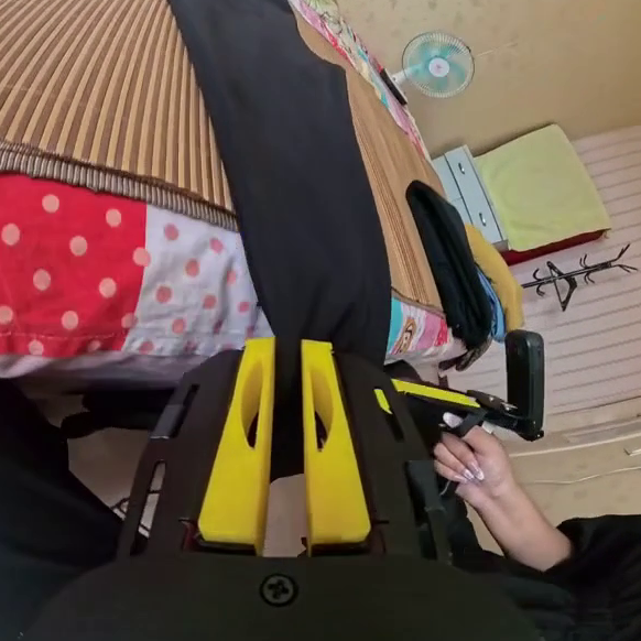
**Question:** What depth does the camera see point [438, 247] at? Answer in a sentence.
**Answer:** Point [438, 247] is at a depth of 65.9 centimeters.

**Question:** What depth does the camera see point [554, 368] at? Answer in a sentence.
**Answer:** Point [554, 368] is at a depth of 217.4 centimeters.

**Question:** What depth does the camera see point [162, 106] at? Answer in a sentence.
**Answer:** Point [162, 106] is at a depth of 15.2 centimeters.

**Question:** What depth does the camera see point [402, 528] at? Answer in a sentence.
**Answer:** Point [402, 528] is at a depth of 5.9 centimeters.

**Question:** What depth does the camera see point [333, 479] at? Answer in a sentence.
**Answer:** Point [333, 479] is at a depth of 7.0 centimeters.

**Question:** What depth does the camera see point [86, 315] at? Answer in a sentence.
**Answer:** Point [86, 315] is at a depth of 11.1 centimeters.

